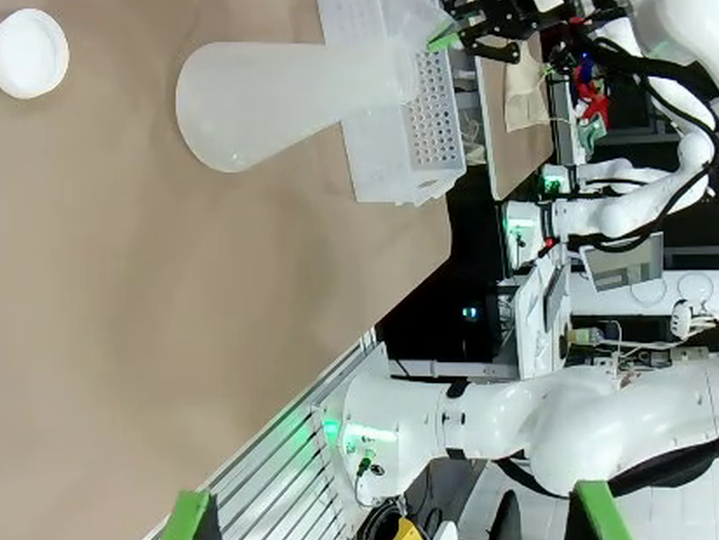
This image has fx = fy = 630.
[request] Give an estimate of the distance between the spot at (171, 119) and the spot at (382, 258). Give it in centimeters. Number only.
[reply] 37.4
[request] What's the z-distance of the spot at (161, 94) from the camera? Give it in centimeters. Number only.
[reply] 43.4
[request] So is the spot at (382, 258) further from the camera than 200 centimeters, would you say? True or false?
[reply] False
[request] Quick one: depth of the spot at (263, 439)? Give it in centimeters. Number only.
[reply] 74.6
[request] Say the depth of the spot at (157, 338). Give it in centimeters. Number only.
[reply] 42.0
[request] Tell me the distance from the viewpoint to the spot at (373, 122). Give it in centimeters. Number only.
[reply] 66.3
